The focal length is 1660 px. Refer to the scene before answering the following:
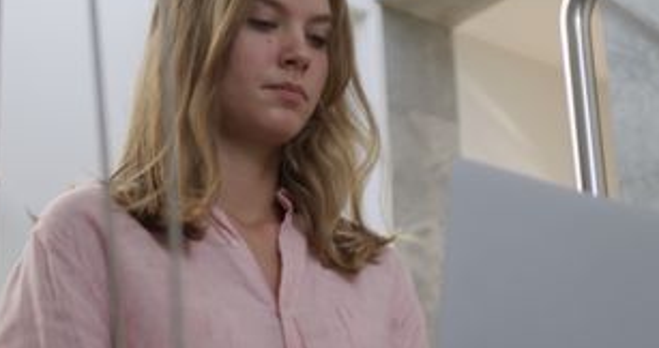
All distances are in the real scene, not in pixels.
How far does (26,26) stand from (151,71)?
5.95 feet

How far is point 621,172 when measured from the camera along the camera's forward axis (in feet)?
8.72

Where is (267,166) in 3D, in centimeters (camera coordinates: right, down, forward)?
(-5, -1, 131)

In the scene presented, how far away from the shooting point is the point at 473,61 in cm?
382

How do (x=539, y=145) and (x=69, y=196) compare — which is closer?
(x=69, y=196)

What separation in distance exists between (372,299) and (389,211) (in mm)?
2049

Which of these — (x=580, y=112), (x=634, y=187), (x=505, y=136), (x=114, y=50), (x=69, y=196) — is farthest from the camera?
(x=505, y=136)

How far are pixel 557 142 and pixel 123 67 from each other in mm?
1431

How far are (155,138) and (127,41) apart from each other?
194 cm

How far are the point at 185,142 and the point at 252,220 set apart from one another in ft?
0.27

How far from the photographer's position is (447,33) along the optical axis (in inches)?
145

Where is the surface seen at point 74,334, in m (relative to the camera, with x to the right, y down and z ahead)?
(-0.16, 0.10, 1.07)

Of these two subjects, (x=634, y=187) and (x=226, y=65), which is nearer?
(x=226, y=65)

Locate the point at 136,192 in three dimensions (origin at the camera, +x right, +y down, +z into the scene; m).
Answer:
(-0.14, 0.01, 1.19)

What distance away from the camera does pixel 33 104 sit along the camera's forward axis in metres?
2.98

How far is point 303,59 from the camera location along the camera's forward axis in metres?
1.28

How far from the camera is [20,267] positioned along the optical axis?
3.73 feet

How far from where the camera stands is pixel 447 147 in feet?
11.7

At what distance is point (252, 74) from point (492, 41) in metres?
2.69

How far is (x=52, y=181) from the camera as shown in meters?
2.96

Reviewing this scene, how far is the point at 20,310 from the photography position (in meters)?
1.10

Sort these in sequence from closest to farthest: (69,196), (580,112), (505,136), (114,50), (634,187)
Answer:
(69,196) → (580,112) → (634,187) → (114,50) → (505,136)

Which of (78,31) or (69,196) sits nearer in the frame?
(69,196)
